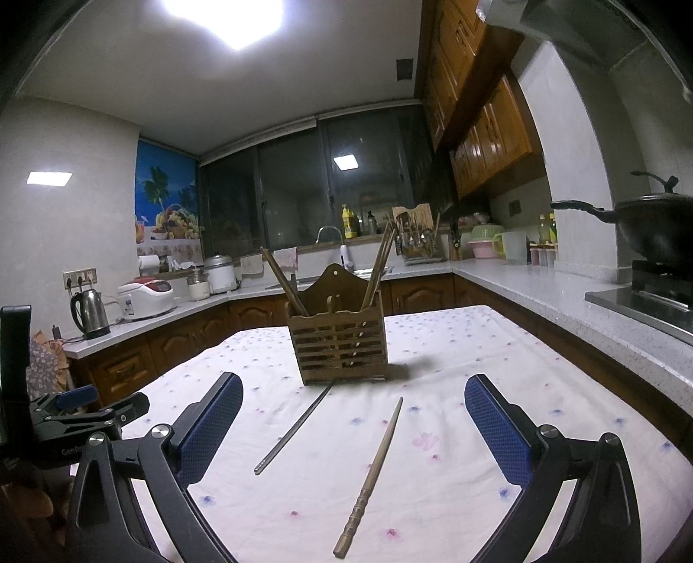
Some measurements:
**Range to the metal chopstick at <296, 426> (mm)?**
approx. 299mm

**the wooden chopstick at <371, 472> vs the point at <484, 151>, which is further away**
the point at <484, 151>

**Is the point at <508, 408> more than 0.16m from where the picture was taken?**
no

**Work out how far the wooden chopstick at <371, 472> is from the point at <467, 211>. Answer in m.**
approx. 2.122m

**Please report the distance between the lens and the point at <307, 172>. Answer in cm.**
approx. 214.1cm

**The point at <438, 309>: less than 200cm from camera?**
yes

